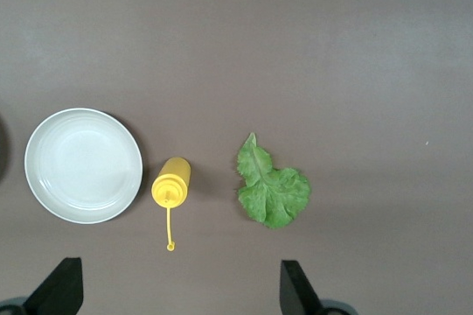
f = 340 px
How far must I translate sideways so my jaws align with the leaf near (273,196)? Right: 129 millimetres.
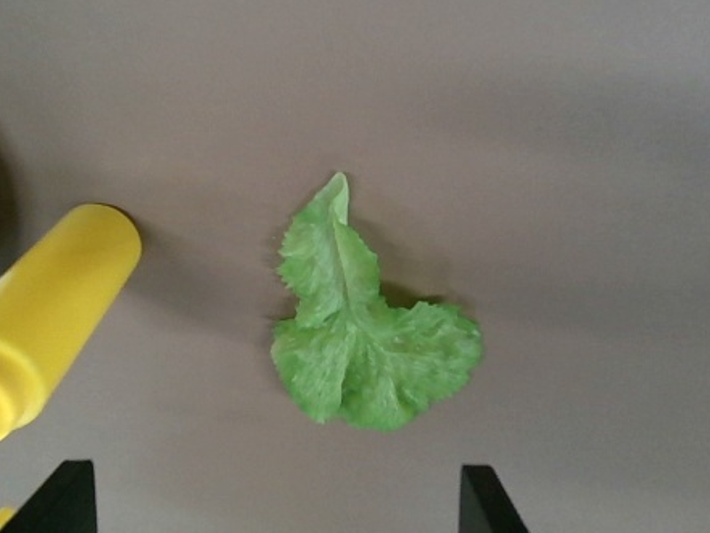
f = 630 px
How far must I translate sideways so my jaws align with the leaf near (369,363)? Right: 40 millimetres.
